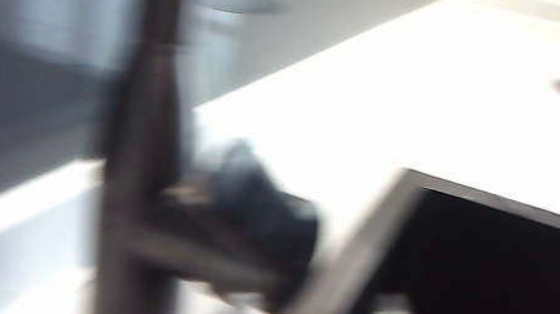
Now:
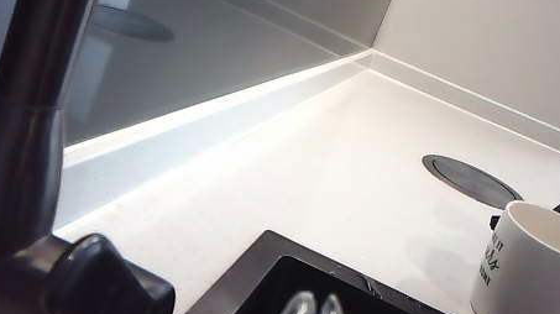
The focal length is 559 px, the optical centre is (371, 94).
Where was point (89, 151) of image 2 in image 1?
[221, 109]
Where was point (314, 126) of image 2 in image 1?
[427, 67]
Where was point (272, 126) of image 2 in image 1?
[385, 72]
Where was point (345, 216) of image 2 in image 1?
[475, 146]
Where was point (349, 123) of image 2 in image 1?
[461, 58]
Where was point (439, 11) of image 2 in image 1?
out of view
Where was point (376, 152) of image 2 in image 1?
[495, 82]
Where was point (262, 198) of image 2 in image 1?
[389, 138]
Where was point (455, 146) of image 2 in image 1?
out of view
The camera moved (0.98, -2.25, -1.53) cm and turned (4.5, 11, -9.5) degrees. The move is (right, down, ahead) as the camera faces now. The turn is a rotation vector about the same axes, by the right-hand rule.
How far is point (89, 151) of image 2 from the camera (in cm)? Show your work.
In image 1: (221, 109)
Lens distortion: small
Corrected for the turn = (221, 109) rotated by (-4.5, -11, 9.5) degrees = (93, 119)
Parallax in y = 119 − 151 = -32 px
Pixels from centre = 119 − 94 = 25 px
Depth = (focal length × move down − pixels from centre × move ahead) / parallax = (559 × (-2.25) − 25 × (-1.53)) / (-32) = (-1257.75 − (-38.25)) / (-32) = -1219.5 / (-32) = 38.1 cm
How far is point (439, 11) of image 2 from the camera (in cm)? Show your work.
In image 1: out of view, so can't triangulate
Depth ≈ 132.1 cm
